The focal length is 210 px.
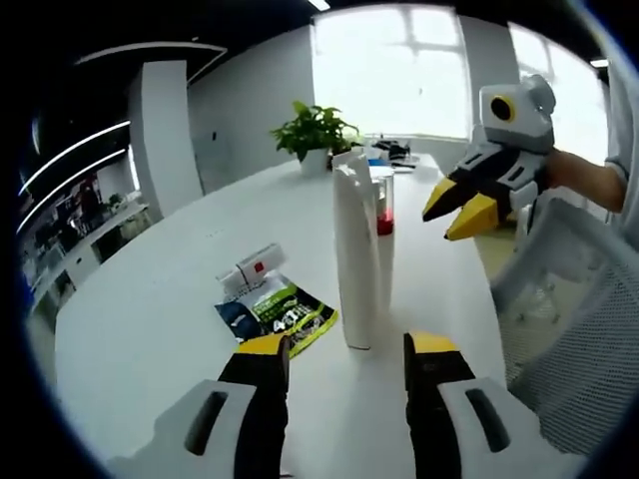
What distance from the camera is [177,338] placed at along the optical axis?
0.684 ft

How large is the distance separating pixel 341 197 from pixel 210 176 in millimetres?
3549

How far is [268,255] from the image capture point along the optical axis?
0.334 m

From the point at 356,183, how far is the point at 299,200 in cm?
58.4

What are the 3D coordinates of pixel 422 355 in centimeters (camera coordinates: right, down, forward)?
(3.6, 4.8, 7.9)

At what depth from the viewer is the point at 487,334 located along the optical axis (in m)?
0.187

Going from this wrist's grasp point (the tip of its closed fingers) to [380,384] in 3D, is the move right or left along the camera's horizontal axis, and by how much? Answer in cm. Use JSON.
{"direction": "right", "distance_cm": 4.0}

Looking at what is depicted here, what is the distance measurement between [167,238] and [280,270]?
0.507 m

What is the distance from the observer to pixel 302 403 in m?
0.153

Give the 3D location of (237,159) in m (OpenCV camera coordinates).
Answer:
(-1.464, -1.224, 2.544)

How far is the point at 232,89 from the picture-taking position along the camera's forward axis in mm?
2024

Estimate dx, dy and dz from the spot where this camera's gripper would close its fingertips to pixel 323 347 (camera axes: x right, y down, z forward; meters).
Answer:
(-0.016, 0.059, 0.084)

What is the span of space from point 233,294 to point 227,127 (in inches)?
119.65

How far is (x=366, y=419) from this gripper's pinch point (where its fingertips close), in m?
0.103

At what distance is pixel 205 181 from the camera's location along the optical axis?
110.36 inches

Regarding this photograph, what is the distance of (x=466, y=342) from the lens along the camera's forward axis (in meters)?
0.187

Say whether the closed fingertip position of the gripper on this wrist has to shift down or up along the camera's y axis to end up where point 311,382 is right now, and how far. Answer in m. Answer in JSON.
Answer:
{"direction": "down", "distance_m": 0.082}

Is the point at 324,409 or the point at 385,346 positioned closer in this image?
the point at 324,409

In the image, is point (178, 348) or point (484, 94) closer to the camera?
point (484, 94)

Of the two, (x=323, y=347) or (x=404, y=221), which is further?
(x=404, y=221)

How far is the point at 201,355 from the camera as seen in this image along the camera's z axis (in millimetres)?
191

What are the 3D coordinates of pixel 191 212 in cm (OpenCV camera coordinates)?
(-63.8, -14.5, 72.8)

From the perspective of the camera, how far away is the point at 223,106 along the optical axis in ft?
7.094

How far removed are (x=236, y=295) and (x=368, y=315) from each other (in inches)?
8.85

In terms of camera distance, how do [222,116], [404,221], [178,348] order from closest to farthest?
1. [178,348]
2. [404,221]
3. [222,116]

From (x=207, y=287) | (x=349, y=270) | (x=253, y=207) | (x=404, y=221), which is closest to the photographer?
(x=349, y=270)

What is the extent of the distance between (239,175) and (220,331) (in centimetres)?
299.4
